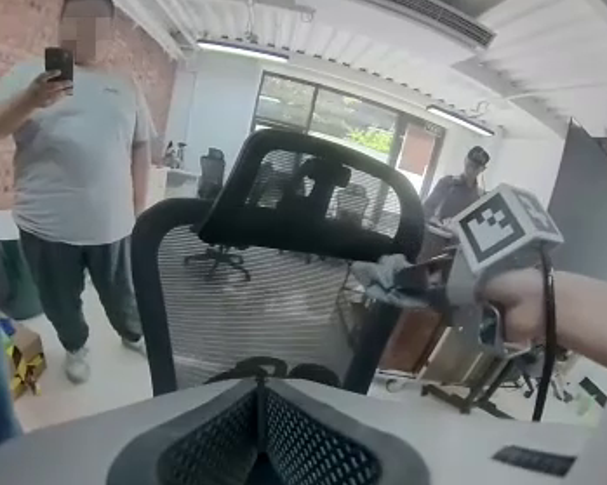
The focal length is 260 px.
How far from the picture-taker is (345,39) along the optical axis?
2509 millimetres

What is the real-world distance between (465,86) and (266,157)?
3666 mm

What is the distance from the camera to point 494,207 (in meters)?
0.236

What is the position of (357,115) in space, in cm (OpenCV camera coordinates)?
(83.2, -187.0, 367.8)

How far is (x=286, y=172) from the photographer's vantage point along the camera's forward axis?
1.011 feet

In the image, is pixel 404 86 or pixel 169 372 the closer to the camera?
pixel 169 372

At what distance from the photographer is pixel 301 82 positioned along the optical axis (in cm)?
344.8

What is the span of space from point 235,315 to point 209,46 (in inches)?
127.64

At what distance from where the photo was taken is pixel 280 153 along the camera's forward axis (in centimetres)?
30.0

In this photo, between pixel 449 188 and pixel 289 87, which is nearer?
pixel 449 188

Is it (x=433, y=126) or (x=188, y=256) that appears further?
(x=433, y=126)

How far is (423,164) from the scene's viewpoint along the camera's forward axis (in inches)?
157.95

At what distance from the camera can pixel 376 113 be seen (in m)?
3.701

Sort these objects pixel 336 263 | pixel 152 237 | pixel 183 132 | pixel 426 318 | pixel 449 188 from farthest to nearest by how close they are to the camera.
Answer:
pixel 183 132 > pixel 449 188 > pixel 426 318 > pixel 336 263 > pixel 152 237

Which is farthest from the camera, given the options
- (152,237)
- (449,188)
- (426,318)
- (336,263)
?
(449,188)

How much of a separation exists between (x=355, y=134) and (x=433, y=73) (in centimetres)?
137.5

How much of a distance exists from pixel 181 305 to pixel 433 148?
4563 millimetres

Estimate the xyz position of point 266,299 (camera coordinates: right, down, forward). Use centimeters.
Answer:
(-5.3, 8.5, 37.8)

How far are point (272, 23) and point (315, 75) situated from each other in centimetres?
113.3

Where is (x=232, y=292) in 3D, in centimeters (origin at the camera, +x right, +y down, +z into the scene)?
(-9.9, 7.2, 35.5)

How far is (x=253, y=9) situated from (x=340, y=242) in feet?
8.869

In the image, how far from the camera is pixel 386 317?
486 mm

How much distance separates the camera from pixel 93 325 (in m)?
1.170
